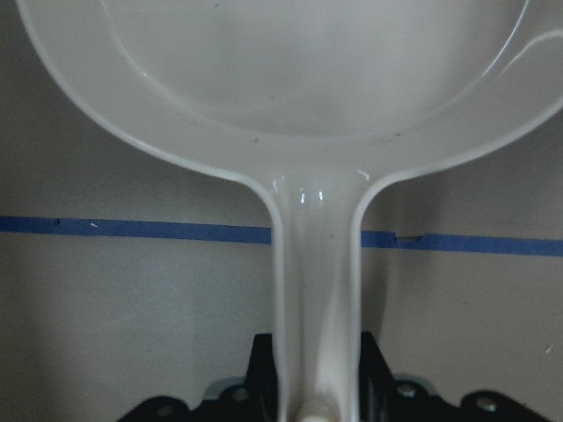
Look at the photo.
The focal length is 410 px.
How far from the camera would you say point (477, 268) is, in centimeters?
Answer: That's 23.2 cm.
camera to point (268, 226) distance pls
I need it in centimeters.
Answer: Looks like 23.1 cm.
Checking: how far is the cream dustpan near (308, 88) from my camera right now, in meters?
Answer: It's 0.195 m away.
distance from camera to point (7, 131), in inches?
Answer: I'd say 8.7 in.
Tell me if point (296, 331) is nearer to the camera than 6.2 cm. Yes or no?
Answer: no
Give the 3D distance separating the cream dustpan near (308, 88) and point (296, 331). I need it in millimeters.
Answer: They're about 114 mm apart.
